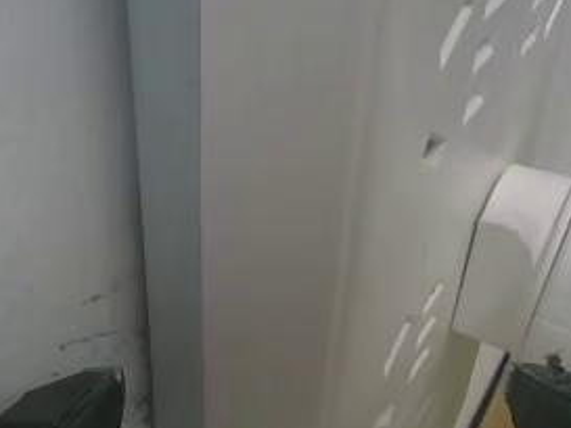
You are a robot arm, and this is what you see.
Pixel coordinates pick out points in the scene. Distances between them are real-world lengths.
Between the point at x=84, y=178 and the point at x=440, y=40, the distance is 4.0 cm.
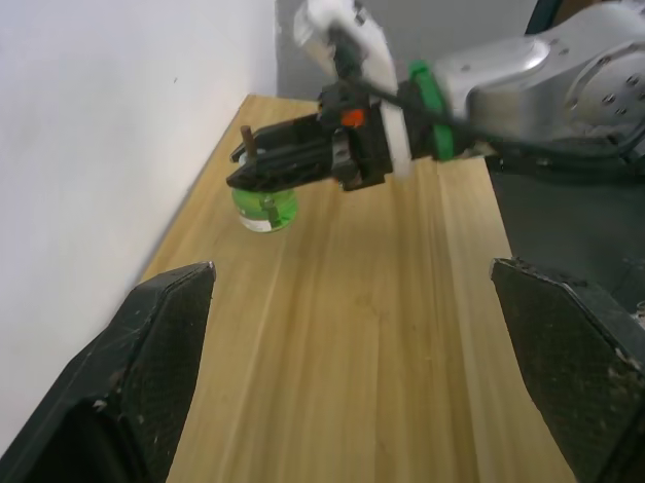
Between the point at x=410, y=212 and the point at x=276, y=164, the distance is 15.7 cm.
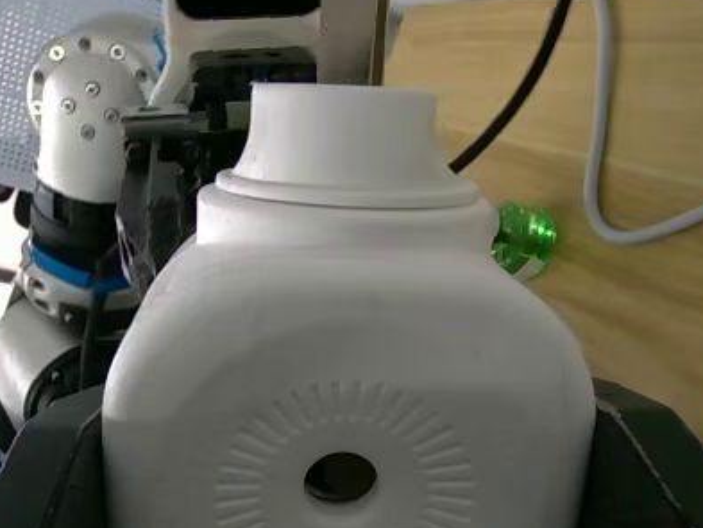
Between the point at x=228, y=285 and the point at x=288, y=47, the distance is 13.6 cm.
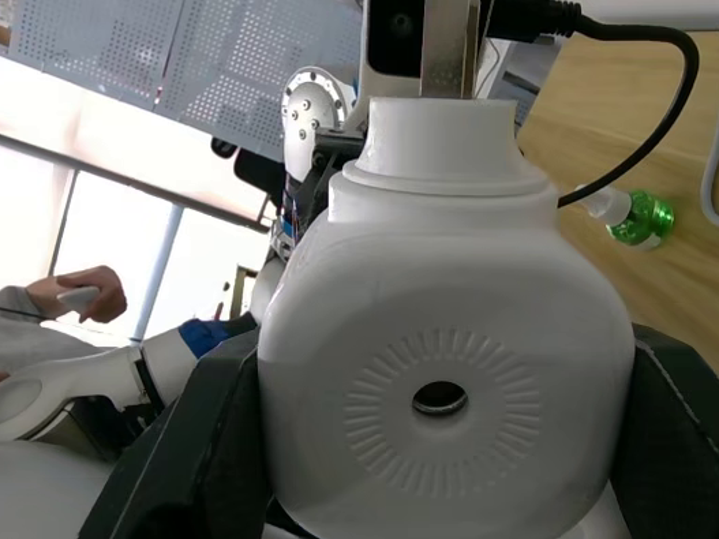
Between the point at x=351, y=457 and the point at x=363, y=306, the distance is 2.6 cm.
